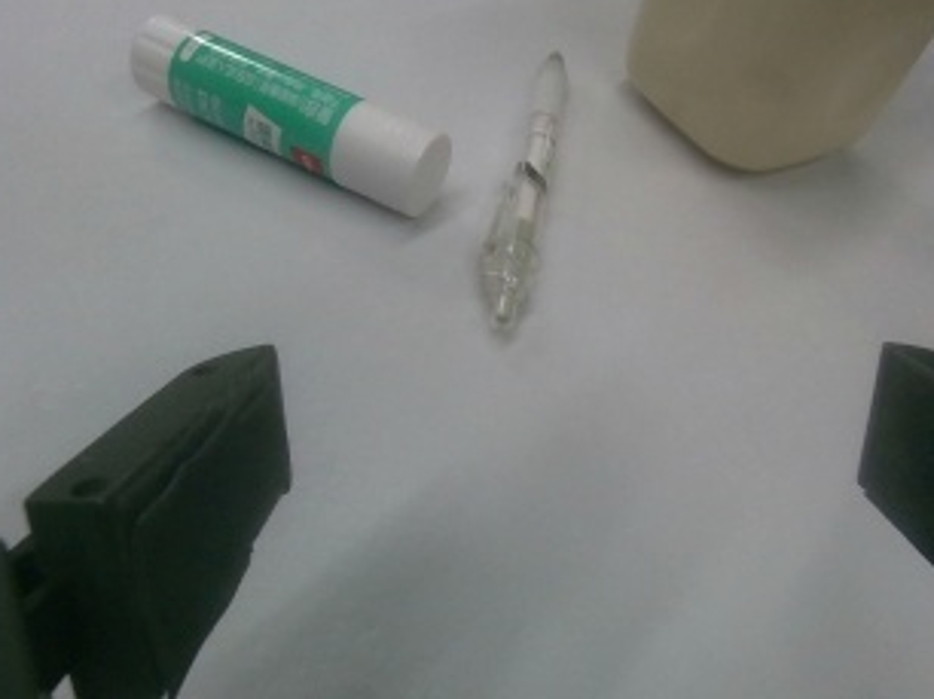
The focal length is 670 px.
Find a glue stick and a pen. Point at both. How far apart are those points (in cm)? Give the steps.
Glue stick: pixel (358, 144), depth ≈ 18.1 cm
Pen: pixel (517, 224), depth ≈ 19.1 cm
Gap in the image plane ≈ 4.8 cm
Depth gap = 19.1 - 18.1 = 1.0 cm
Straight-line distance = √(gap in the image plane² + depth gap²) = √(4.8² + 1.0²) = 4.9 cm
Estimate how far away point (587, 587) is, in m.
0.135
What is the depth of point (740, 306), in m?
0.199
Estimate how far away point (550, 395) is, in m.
0.165
